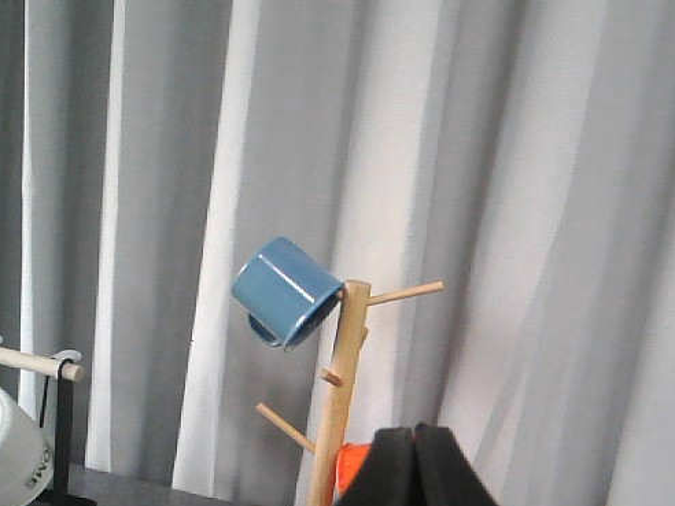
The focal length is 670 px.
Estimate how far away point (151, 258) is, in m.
0.705
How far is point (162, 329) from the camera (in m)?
0.729
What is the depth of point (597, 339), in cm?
64.9
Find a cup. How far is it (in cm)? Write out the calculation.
Location: (286, 291)
Opposite edges: (244, 264), (319, 324)
Span in the image = √((319 − 244)² + (324 − 264)²) = 96 px
Real span ≈ 7.8 cm
Distance = focal length × real span / span in the image = 670 × 7.8 / 96 = 54.4 cm
